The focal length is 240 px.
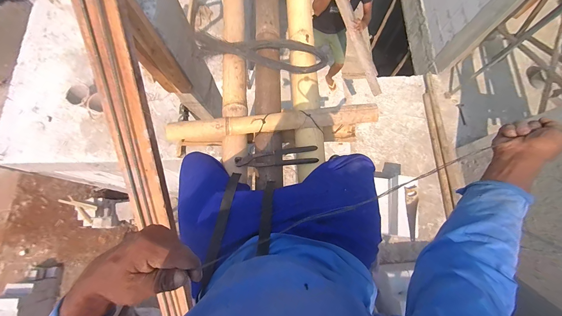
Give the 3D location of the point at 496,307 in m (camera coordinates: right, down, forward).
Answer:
(0.227, 0.157, 0.257)

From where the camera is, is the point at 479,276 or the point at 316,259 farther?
the point at 316,259

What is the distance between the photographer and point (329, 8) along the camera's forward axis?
209.5 cm

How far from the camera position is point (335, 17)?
216.3cm

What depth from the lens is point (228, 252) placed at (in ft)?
1.66

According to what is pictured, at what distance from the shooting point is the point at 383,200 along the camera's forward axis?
8.572 feet

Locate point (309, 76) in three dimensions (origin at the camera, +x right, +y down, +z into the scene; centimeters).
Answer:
(8.6, -24.5, 73.7)

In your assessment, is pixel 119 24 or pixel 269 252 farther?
pixel 119 24

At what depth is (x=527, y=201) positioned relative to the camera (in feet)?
1.20

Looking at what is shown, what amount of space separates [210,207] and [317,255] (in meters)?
0.26

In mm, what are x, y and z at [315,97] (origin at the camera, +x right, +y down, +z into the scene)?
(104, -182, 731)

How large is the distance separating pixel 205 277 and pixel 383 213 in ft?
7.97

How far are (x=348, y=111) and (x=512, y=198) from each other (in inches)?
16.09

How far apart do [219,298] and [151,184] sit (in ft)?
1.75

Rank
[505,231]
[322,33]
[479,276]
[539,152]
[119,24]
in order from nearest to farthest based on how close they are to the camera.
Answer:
[479,276] → [505,231] → [539,152] → [119,24] → [322,33]

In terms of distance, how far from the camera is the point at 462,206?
390mm

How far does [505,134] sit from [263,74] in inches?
23.42

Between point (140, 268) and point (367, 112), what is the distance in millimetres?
634

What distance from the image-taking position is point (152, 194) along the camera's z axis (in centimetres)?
74.0

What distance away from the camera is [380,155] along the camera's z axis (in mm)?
2728

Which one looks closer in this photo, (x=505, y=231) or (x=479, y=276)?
(x=479, y=276)

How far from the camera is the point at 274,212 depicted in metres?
0.56

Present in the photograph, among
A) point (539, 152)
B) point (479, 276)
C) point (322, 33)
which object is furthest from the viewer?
point (322, 33)
